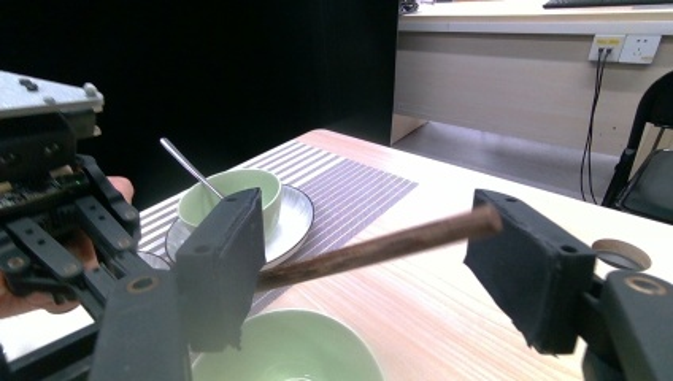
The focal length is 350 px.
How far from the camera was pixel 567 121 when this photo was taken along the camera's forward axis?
133.8 centimetres

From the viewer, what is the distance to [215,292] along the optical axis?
7.0 centimetres

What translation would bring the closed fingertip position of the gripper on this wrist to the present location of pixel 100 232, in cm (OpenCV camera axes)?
(-13.3, 1.4, 6.8)

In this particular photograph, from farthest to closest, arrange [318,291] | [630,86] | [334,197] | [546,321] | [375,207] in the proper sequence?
[630,86] > [334,197] > [375,207] > [318,291] > [546,321]

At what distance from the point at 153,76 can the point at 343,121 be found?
0.863 m

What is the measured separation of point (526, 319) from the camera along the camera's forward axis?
0.077 m

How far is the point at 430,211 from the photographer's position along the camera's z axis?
1.497 feet

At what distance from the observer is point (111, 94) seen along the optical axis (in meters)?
1.145

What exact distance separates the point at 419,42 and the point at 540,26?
0.521m

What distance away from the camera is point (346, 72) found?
1.577 meters

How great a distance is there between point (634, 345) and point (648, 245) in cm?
43.1

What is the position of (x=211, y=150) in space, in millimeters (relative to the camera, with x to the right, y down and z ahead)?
(-542, -178, 1514)

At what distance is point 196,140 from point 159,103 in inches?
8.21

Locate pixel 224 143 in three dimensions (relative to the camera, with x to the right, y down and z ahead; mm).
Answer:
(-498, -211, 1554)

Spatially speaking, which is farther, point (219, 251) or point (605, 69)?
point (605, 69)

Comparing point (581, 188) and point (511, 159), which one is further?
point (511, 159)

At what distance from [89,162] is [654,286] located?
25.8 centimetres

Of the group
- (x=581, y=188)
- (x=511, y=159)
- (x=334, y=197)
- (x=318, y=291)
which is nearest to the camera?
(x=318, y=291)

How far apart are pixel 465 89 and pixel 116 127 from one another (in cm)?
143.1

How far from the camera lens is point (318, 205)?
0.496m

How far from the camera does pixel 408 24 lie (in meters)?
1.619

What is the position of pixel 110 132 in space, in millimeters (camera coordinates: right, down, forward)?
(-773, -199, 1177)

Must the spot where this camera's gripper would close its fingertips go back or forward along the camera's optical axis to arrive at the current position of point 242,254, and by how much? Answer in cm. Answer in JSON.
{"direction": "back", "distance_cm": 2.8}

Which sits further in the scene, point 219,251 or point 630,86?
point 630,86

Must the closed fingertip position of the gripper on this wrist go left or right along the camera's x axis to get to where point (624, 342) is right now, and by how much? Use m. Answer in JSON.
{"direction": "right", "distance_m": 0.036}

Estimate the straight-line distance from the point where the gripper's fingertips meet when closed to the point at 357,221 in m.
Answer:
0.345

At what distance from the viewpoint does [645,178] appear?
2.768ft
